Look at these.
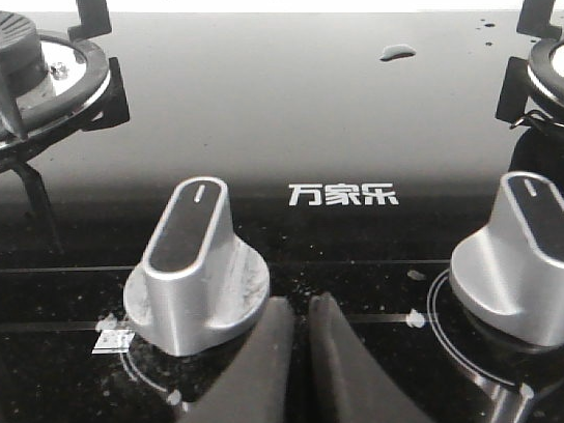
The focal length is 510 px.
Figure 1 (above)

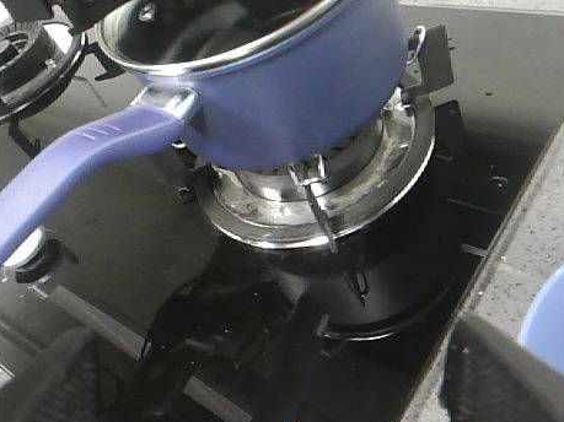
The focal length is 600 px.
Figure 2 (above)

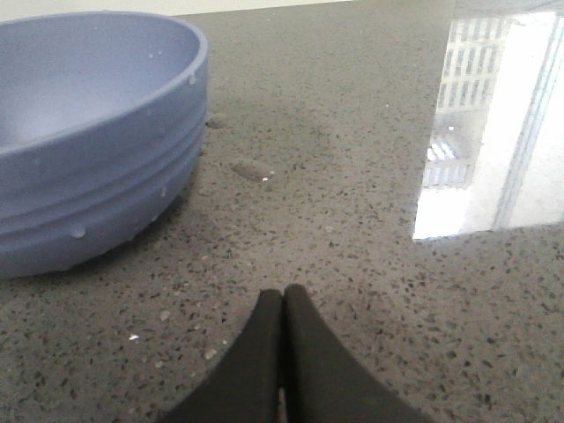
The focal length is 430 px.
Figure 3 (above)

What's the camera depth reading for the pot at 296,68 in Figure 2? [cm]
About 28.9 centimetres
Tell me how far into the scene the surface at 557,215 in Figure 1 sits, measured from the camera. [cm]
About 13.8 centimetres
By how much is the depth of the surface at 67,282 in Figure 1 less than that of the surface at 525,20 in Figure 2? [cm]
26.2 centimetres
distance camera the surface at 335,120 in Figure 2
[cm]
About 32.0 centimetres
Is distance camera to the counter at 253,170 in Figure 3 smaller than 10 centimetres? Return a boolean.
False
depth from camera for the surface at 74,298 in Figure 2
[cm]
About 43.3 centimetres
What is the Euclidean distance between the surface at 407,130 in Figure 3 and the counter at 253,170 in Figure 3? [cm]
About 9.8 centimetres
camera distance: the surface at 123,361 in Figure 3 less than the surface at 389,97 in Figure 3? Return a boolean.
True
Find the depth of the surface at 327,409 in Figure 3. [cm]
About 6.3 centimetres
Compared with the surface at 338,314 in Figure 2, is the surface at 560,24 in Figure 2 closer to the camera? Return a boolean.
False
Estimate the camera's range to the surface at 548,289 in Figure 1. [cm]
About 12.9 centimetres
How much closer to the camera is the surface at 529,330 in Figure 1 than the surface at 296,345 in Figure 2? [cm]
20.7 centimetres
